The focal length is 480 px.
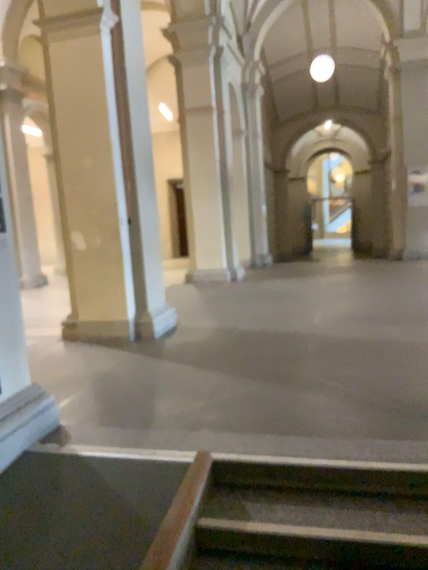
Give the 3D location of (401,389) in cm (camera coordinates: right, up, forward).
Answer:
(120, -71, 307)

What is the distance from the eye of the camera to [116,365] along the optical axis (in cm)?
407

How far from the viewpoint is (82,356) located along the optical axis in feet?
14.4

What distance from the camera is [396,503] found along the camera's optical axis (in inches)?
84.6

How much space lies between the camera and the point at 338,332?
181 inches

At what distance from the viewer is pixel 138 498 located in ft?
6.90

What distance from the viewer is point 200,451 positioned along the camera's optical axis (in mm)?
2369

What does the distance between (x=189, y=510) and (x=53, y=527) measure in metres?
0.56

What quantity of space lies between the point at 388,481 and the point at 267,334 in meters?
2.53

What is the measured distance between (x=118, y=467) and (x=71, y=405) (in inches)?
37.6

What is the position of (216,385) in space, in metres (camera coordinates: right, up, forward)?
(0.02, -0.76, 3.43)

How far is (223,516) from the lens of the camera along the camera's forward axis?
83.3 inches

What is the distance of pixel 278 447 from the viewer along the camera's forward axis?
2.44m

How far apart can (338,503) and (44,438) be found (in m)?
1.61

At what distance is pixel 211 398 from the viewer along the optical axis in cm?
317

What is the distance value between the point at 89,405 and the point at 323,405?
1.51m

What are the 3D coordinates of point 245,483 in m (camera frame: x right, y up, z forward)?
(0.16, -1.00, 2.34)
